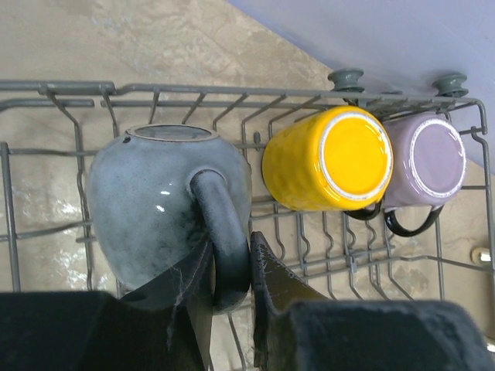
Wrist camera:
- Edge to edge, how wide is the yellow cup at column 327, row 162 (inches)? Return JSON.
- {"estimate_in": 3.0}
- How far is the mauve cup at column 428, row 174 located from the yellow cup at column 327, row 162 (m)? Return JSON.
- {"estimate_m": 0.104}
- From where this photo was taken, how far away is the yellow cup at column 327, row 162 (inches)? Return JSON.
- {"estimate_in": 8.8}
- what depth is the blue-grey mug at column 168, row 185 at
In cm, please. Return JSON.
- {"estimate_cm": 12.1}
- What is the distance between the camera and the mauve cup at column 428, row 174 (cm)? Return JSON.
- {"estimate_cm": 26.0}
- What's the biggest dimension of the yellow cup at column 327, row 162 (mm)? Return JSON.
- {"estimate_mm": 113}
